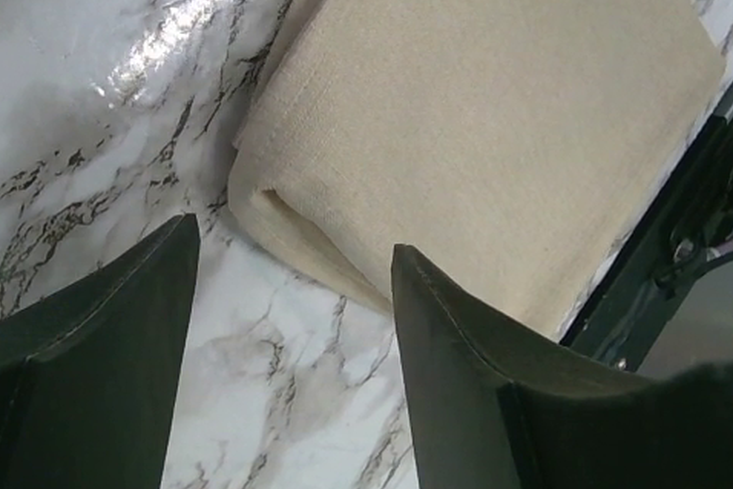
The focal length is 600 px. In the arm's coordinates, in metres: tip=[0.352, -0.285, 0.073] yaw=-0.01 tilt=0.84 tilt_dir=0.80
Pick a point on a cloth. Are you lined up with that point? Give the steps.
Cloth: at (493, 68)
Going straight down, the gripper lands at: (195, 202)
Gap right in the picture ≈ 0.142 m
Gap up in the picture ≈ 0.030 m
Picture right, in the arm's axes = (cos(yaw), sin(yaw)) = (cos(-0.01), sin(-0.01)) = (1.000, -0.010)
Picture up, in the arm's axes = (-sin(yaw), cos(yaw)) = (0.010, 1.000)
Move = gap right × picture right + gap up × picture up = 0.142 × (1.000, -0.010) + 0.030 × (0.010, 1.000) = (0.142, 0.029) m
Goal = tip + move = (0.352, -0.285) + (0.142, 0.029) = (0.494, -0.256) m
Length of the move = √(0.142² + 0.029²) = 0.145 m
Lined up (within 0.02 m)? 0.145 ≥ 0.02, so no
